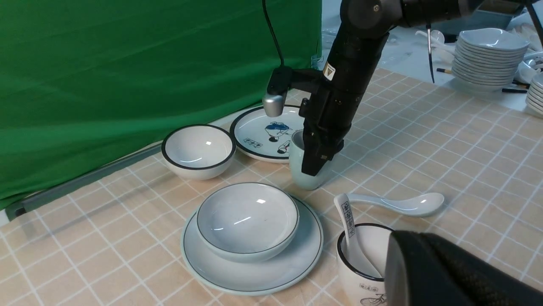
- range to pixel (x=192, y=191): 58.8cm
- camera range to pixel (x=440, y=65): 100.3cm
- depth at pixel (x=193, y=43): 67.8cm
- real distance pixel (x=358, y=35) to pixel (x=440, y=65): 70.8cm
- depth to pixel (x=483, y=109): 80.1cm
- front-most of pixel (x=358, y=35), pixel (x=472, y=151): pixel (x=358, y=35)
